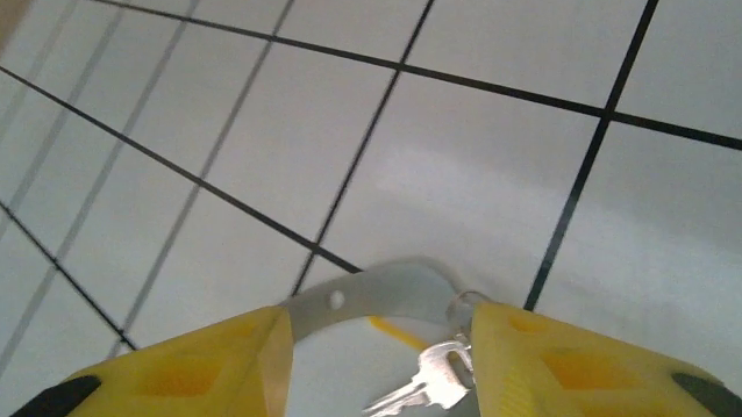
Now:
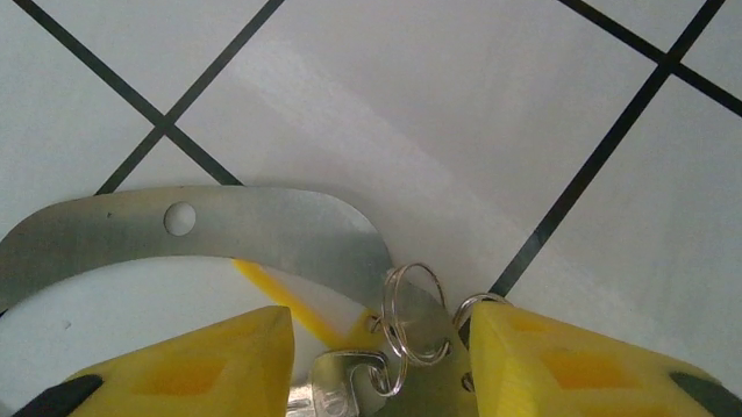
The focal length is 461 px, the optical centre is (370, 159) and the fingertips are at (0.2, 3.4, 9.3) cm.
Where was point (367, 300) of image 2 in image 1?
[448, 322]
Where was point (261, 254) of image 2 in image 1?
[382, 309]
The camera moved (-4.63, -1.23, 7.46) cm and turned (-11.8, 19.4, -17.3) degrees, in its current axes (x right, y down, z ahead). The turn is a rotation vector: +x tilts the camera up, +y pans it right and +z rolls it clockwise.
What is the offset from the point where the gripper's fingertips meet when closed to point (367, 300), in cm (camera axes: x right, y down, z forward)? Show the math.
Match in image 1: (448, 322)
Lens distortion: small
Corrected for the turn = (448, 322) rotated by (11.8, -19.4, 17.3) degrees = (256, 215)
Disparity in x = 256 − 367 = -111 px
Pixels from centre = 256 − 370 = -114 px
Depth = (focal length × move right − pixels from centre × move ahead) / disparity = (461 × (-4.63) − (-114) × 7.46) / (-111) = (-2134.43 − (-850.44)) / (-111) = -1283.99 / (-111) = 11.6 cm
Right of the camera = (x − centre x) × depth / focal length = (367 − 370) × 11.6 / 461 = -0.1 cm
Down from the camera = (y − centre y) × depth / focal length = (300 − 159) × 11.6 / 461 = 3.5 cm
From the fingertips = (right, down, depth) − fingertips = (-0.1, 3.5, 11.6) − (0.2, 3.4, 9.3) = (-0.3, 0.1, 2.3) cm
Is that point where the fingertips would close? no
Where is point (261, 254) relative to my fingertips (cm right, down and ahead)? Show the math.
Match in image 1: (382, 309)
Lens distortion: small
Corrected for the turn = (382, 309) rotated by (11.8, -19.4, 17.3) degrees = (193, 189)
Disparity in x = 193 − 261 = -68 px
Pixels from centre = 193 − 370 = -177 px
Depth = (focal length × move right − pixels from centre × move ahead) / disparity = (461 × (-4.63) − (-177) × 7.46) / (-68) = (-2134.43 − (-1320.42)) / (-68) = -814.01 / (-68) = 12.0 cm
Right of the camera = (x − centre x) × depth / focal length = (261 − 370) × 12.0 / 461 = -2.8 cm
Down from the camera = (y − centre y) × depth / focal length = (254 − 159) × 12.0 / 461 = 2.5 cm
From the fingertips = (right, down, depth) − fingertips = (-2.8, 2.5, 12.0) − (0.2, 3.4, 9.3) = (-3.0, -0.9, 2.7) cm
Is that point where the fingertips would close? no
